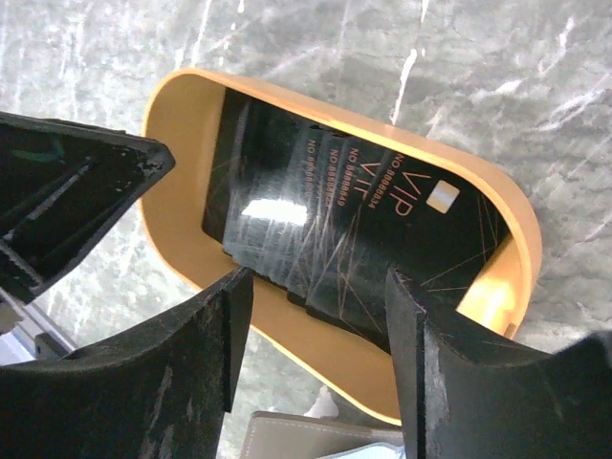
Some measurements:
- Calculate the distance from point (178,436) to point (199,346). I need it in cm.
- ~1.8 centimetres.
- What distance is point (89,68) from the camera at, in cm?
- ~31.3 centimetres.
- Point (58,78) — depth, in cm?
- ~34.3 centimetres.
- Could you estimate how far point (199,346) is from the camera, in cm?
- ~9.3 centimetres.
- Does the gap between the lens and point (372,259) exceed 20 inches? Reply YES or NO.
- NO.
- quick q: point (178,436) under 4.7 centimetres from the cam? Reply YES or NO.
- NO.
